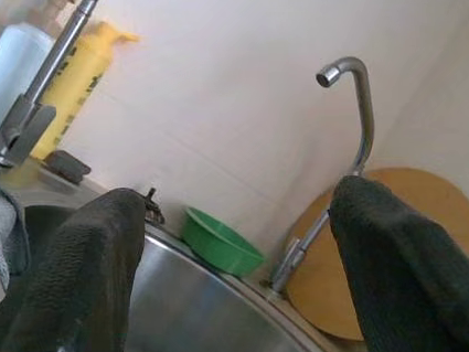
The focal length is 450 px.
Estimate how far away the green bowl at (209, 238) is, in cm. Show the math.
Actual span ≈ 11.5 cm
Opposite edges: (186, 223), (254, 268)
Apparent span = √((254 - 186)² + (268 - 223)²) = 82 px
Depth = focal length · actual span / apparent span = 450 · 11.5 / 82 = 63.1 cm
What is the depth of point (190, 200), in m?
0.692
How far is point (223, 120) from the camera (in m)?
0.677
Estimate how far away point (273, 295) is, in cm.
64.6
